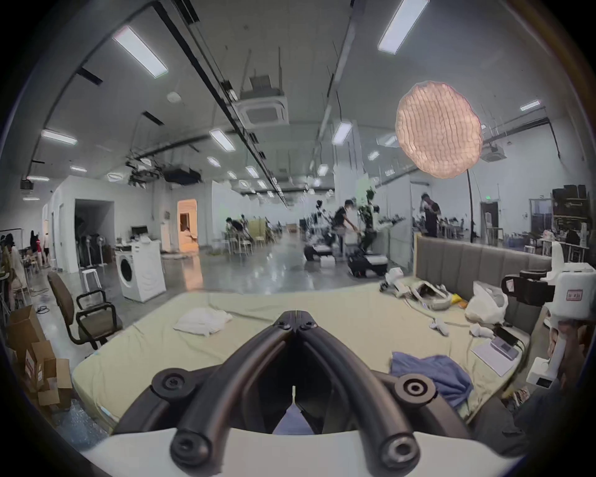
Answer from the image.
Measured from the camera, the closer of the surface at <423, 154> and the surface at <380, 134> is the surface at <423, 154>.
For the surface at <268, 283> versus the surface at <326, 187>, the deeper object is the surface at <326, 187>.
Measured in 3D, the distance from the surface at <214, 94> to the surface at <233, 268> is 3.84 metres.
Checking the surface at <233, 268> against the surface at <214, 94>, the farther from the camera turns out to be the surface at <233, 268>.
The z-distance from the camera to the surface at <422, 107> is 0.91 metres.
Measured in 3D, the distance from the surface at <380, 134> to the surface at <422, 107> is 7.44 metres.
